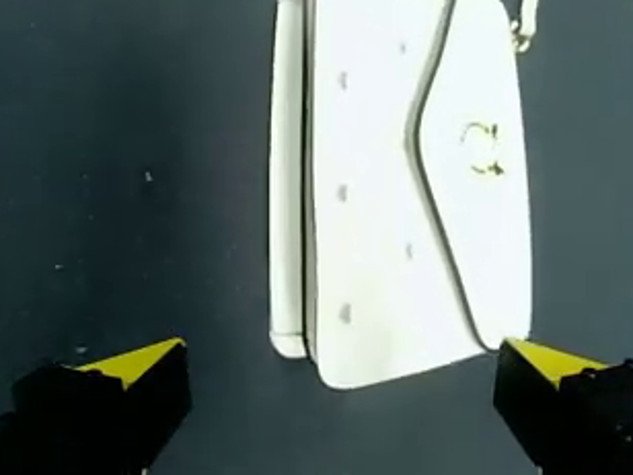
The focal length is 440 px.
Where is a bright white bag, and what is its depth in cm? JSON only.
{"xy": [397, 171], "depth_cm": 18.4}
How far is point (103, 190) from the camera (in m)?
0.182
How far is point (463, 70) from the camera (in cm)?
20.2
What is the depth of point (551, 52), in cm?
33.0
